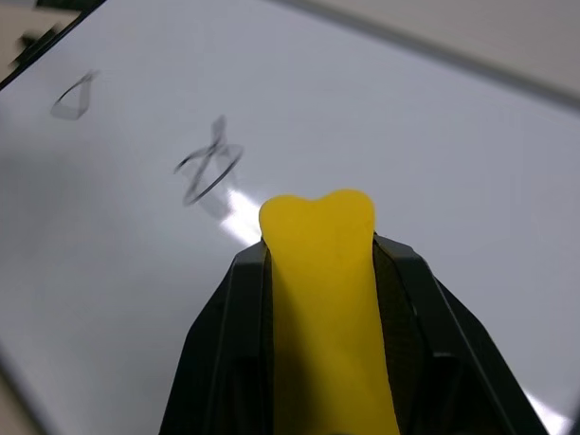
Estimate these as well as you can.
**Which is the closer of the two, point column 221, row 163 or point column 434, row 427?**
Point column 434, row 427

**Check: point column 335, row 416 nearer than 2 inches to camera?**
Nope

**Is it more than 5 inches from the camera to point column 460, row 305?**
Nope

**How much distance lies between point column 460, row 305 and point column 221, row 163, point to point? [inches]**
9.4 inches

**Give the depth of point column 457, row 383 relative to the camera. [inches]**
2.4 inches

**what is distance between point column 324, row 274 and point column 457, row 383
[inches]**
1.5 inches

